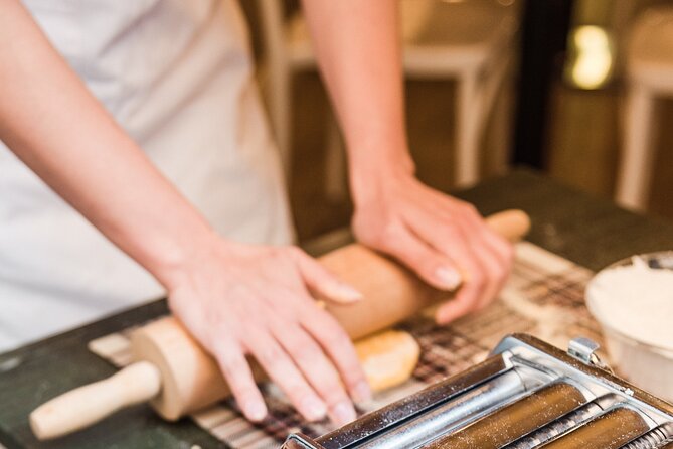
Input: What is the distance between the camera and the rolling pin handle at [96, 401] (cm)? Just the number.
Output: 98.0
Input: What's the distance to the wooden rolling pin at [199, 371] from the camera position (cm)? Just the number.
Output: 101.0
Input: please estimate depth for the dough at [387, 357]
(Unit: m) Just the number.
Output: 1.067
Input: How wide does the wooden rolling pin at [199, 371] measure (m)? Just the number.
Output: 0.067
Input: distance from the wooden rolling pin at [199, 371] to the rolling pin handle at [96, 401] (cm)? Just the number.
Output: 7.4
